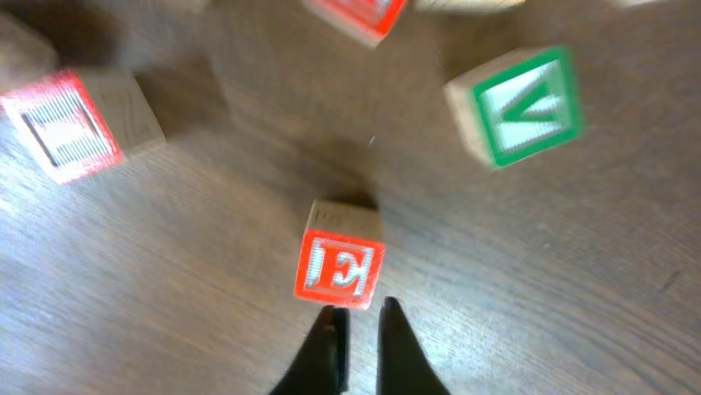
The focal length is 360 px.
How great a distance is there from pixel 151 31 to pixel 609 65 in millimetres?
177

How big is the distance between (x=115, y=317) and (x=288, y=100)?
14.6 centimetres

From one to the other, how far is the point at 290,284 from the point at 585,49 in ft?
0.524

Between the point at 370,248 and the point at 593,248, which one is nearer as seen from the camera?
the point at 370,248

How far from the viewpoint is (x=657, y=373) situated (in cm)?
18.9

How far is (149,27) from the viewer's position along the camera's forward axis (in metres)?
0.134

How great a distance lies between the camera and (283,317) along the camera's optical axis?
7.12 inches

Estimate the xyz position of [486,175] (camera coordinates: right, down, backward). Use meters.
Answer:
(0.058, -0.010, -0.152)

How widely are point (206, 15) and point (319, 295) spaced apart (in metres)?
0.114

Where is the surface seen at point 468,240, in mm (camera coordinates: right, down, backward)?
(54, 20, -164)

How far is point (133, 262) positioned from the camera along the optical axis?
171mm

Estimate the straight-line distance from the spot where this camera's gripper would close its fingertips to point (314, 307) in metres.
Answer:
0.088

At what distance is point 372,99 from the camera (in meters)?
0.142

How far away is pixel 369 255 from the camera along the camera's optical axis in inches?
5.23

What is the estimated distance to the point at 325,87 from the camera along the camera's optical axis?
0.462ft

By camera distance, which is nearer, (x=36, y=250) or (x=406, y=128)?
(x=406, y=128)

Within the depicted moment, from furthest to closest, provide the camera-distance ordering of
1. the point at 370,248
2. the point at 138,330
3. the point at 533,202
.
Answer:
the point at 138,330 → the point at 533,202 → the point at 370,248

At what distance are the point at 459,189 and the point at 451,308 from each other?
0.207ft

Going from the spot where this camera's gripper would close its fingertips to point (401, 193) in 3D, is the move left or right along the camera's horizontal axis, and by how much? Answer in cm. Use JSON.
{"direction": "right", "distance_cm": 2.3}

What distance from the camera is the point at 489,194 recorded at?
15.6 cm

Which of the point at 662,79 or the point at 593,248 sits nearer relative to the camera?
the point at 662,79

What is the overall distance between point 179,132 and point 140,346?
0.122m

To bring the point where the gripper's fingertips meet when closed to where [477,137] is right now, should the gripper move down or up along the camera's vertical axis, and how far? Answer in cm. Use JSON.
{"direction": "up", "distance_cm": 5.5}

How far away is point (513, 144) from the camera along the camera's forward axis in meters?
0.117

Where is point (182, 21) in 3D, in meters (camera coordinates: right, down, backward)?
(-0.064, -0.067, -0.133)

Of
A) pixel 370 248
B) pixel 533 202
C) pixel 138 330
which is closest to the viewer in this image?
pixel 370 248

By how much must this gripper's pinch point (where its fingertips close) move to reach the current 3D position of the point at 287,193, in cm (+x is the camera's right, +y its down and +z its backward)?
(-2.7, -3.6, -6.2)
